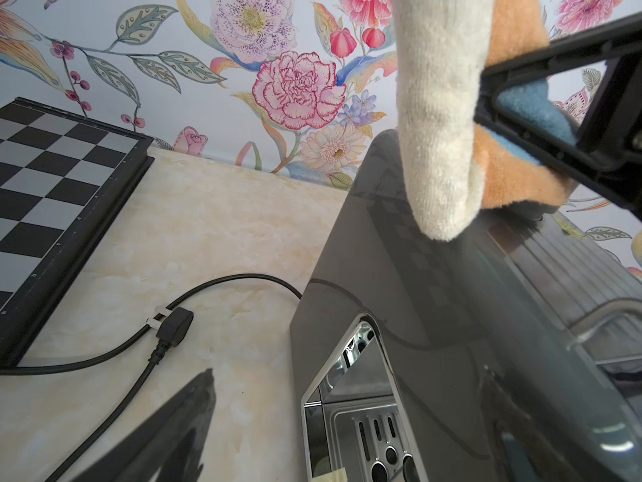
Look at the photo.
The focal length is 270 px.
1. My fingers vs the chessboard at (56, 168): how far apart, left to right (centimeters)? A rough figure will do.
Maybe 35 cm left.
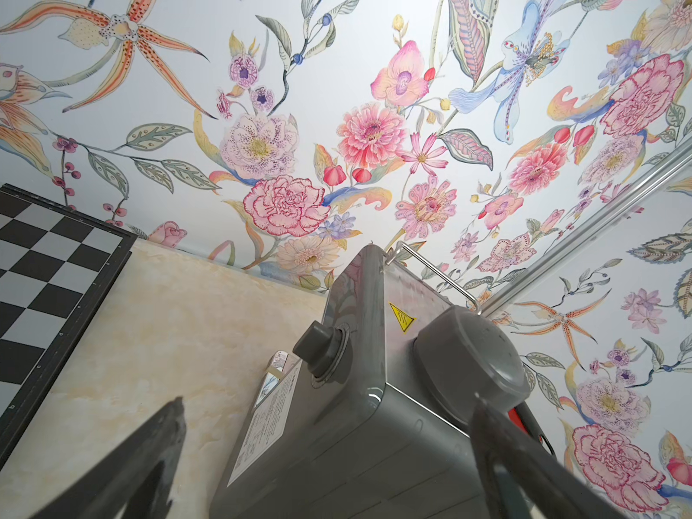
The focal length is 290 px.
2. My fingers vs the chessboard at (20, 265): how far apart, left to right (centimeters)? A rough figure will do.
Maybe 34 cm left.
